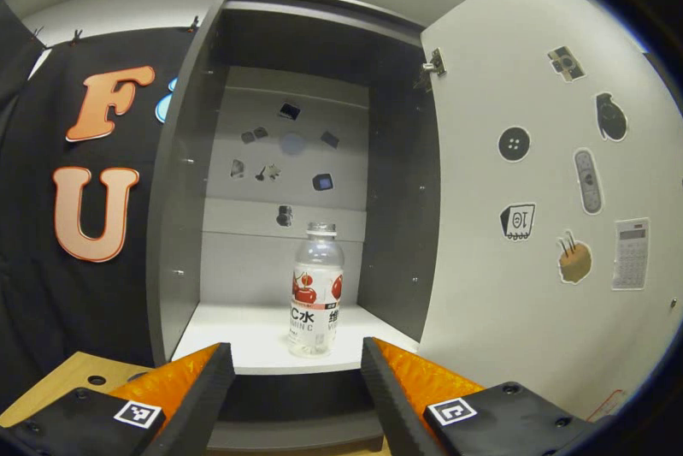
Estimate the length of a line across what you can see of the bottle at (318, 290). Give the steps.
True span ~ 6.4 cm
Edges: (292, 288), (342, 292)
Span in pixels = sqrt((342 - 292)**2 + (292 - 288)**2) = 50 px
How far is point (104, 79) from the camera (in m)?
0.64
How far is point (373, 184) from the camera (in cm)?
61.5
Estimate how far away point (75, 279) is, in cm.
60.9
